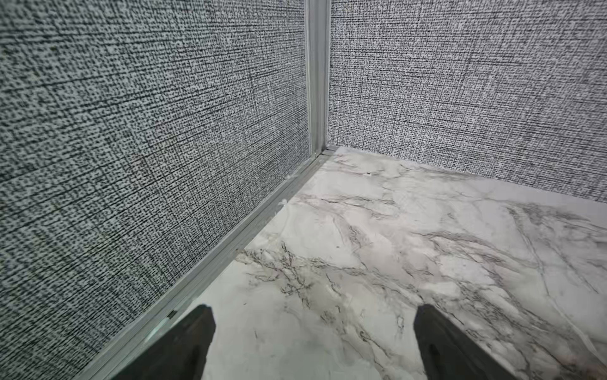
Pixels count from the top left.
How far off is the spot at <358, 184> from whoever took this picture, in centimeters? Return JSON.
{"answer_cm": 38.0}

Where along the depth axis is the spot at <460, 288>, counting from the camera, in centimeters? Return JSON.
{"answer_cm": 23.2}

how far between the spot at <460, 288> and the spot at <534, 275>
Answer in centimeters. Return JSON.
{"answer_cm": 9.3}

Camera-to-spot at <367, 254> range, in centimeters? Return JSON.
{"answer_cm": 26.7}

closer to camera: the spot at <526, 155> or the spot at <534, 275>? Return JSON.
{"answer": "spot at <534, 275>"}

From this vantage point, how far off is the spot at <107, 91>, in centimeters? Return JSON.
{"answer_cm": 19.0}

